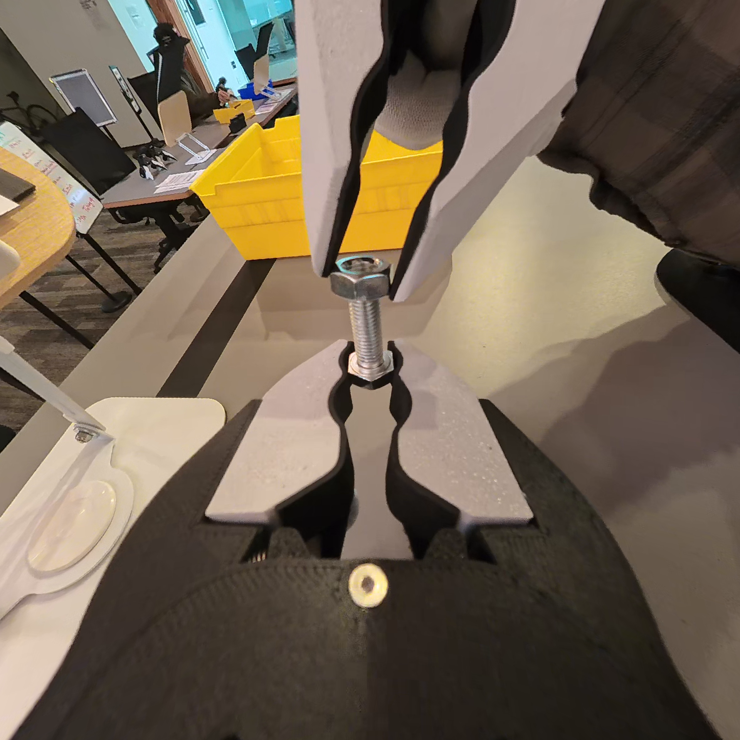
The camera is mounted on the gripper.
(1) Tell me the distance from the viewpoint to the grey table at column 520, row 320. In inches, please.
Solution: about 11.2 inches
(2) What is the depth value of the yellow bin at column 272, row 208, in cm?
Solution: about 35.2 centimeters
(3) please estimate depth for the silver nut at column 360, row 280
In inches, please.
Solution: about 3.3 inches
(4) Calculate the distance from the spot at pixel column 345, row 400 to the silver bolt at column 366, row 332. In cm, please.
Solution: about 2.4 centimeters
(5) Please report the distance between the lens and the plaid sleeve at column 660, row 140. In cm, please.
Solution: about 15.9 centimeters
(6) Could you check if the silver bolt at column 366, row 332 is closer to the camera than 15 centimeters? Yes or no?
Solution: yes
